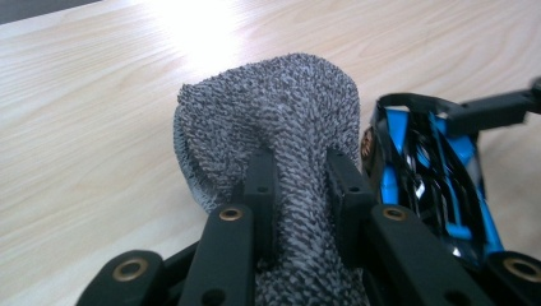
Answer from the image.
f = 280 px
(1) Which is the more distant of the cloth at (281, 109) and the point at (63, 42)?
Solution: point at (63, 42)
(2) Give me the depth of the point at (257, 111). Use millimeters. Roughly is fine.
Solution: 85
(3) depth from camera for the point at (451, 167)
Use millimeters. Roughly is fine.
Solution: 155
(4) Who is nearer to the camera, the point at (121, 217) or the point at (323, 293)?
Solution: point at (323, 293)
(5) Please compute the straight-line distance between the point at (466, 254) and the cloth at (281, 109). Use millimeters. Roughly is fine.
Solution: 113
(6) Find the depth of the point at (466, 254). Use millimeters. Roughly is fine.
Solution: 125
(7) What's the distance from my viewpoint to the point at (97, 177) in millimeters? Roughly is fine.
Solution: 166
